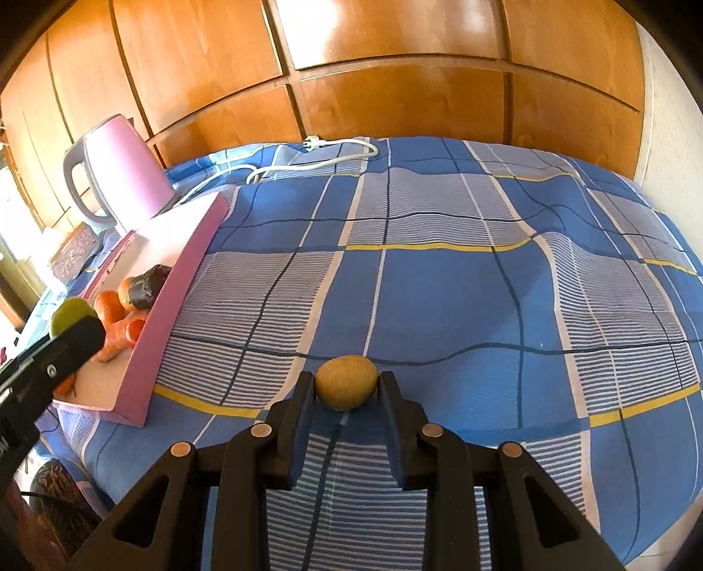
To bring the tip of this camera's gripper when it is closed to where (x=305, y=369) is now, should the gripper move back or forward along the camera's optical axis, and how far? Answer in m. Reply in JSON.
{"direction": "forward", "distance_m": 0.024}

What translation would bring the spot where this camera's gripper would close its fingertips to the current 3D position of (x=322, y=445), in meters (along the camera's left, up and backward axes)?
(0.013, -0.032, 0.008)

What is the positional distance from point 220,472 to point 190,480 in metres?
0.011

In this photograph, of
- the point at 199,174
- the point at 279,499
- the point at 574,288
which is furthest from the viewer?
the point at 199,174

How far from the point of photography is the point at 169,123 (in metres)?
0.412

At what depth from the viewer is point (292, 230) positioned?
26.2cm

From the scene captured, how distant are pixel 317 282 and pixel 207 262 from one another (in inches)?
5.37

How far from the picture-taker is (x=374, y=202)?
0.272 metres

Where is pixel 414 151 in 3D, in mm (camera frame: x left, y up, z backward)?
(-101, 229, -344)

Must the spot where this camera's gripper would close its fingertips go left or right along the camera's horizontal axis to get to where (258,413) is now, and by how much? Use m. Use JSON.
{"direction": "left", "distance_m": 0.050}

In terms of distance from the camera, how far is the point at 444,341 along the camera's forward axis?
14.8cm

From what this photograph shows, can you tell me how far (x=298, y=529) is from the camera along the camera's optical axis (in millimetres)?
92

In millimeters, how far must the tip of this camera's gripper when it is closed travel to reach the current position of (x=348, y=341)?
36

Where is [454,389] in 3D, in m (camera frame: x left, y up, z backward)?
(-0.056, -0.043, -0.127)

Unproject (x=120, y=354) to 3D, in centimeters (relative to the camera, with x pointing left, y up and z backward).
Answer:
(21.2, -4.5, -18.6)

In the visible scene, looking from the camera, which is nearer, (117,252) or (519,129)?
(117,252)

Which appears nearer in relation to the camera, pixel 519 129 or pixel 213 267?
pixel 213 267

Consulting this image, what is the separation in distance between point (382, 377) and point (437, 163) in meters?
0.317

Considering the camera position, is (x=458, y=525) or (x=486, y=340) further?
(x=486, y=340)

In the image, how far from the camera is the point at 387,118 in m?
0.396

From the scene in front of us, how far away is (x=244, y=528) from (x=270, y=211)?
1.015 ft

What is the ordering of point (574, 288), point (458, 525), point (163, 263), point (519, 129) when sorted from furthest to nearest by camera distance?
1. point (519, 129)
2. point (163, 263)
3. point (574, 288)
4. point (458, 525)

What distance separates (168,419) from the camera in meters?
0.141

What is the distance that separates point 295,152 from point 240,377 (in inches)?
16.71

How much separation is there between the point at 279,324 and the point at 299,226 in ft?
0.412

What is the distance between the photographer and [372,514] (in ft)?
0.306

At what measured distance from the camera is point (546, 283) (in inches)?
5.95
